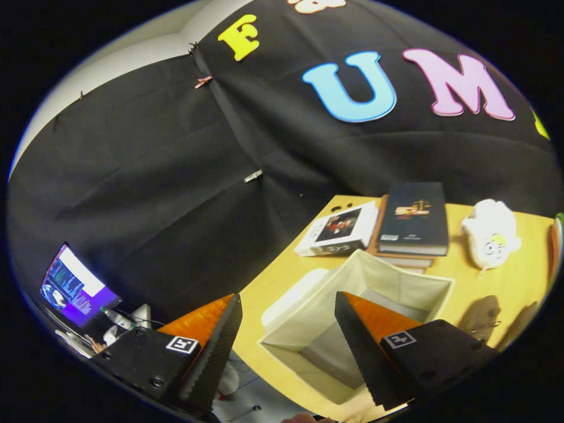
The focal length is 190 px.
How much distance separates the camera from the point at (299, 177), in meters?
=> About 1.019 m.
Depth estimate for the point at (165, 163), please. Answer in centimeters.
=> About 78.8 cm.
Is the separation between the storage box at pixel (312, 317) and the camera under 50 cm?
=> Yep.
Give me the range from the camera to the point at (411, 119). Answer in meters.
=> About 0.483 m.
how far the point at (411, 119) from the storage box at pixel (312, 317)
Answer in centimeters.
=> About 73.5 cm.
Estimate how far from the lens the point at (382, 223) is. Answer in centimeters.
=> About 42.7 cm.
